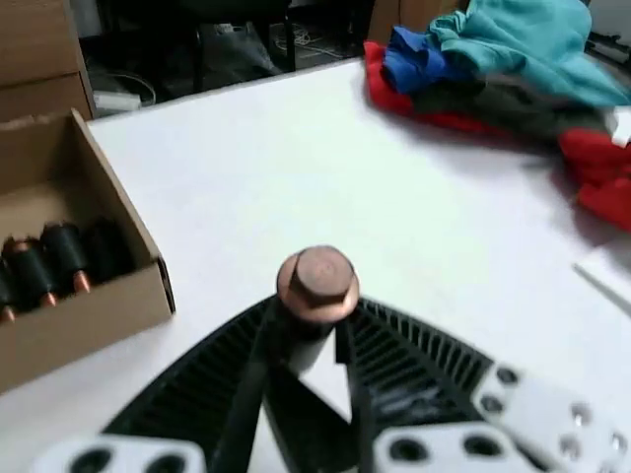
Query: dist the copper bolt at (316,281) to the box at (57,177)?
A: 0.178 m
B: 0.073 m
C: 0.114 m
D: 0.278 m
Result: D: 0.278 m
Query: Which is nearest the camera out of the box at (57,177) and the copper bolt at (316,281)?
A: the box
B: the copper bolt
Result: B: the copper bolt
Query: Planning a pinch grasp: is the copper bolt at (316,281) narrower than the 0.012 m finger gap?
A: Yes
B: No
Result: B: No
